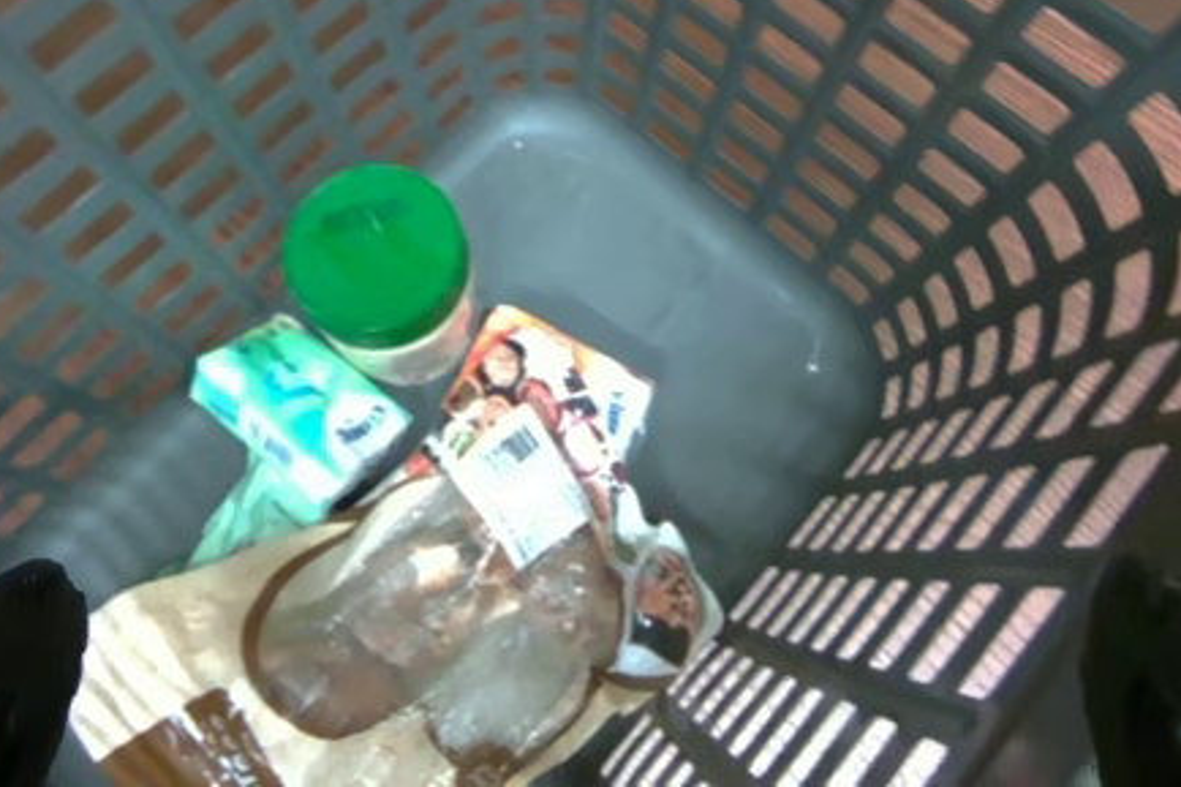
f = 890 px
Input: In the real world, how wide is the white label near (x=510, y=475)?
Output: 3.5 cm.
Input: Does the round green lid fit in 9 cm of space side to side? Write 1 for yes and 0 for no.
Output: 1
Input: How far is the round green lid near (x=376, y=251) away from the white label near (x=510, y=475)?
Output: 9.6 cm.
